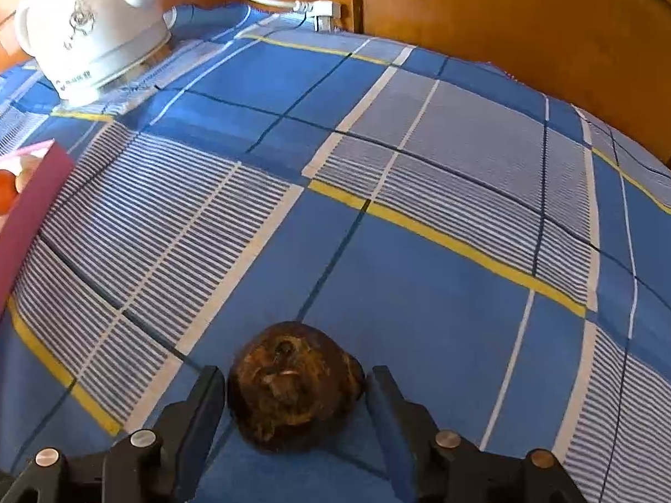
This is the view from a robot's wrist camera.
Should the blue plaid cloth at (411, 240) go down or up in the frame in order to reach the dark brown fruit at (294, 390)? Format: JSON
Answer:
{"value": "down"}
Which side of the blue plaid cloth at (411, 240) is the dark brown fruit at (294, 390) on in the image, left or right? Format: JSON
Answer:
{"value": "left"}
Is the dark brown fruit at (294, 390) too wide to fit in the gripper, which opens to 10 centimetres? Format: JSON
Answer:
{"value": false}
